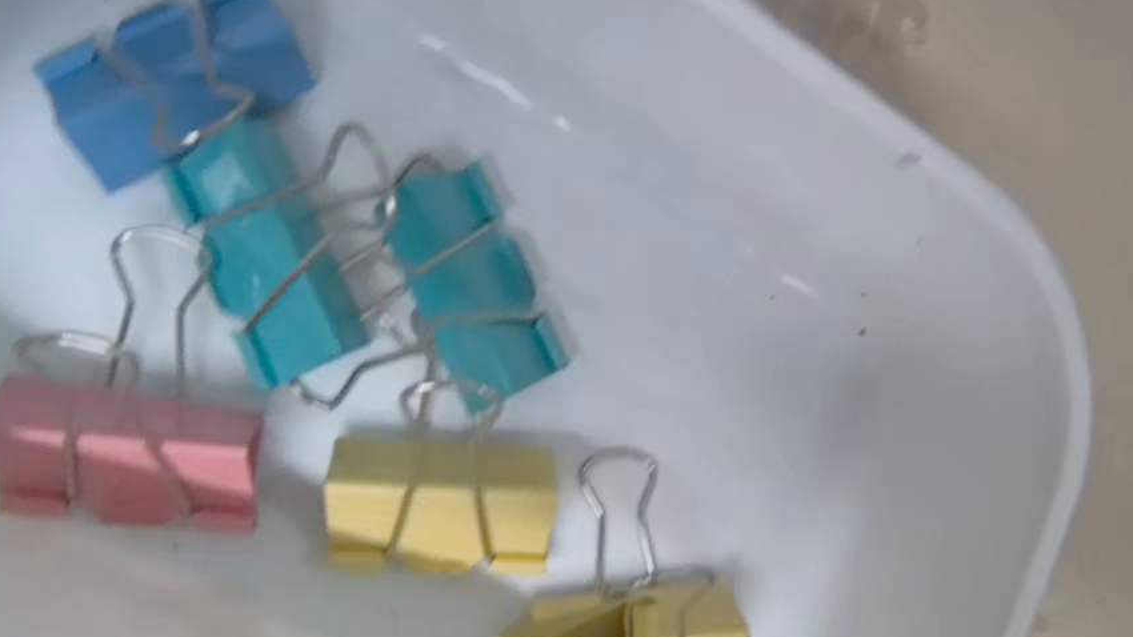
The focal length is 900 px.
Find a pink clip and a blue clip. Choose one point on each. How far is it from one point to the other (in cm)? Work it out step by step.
Pink clip: pixel (83, 447), depth ~ 18.4 cm
Blue clip: pixel (199, 57), depth ~ 19.4 cm
Difference across the image ~ 8.0 cm
Depth difference = 19.4 - 18.4 = 1.0 cm
Straight-line distance = sqrt(difference across the image**2 + depth difference**2) = sqrt(8.0**2 + 1.0**2) = 8.1 cm
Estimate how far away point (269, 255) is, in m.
0.201
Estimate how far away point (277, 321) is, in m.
0.204
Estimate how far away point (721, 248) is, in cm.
24.1
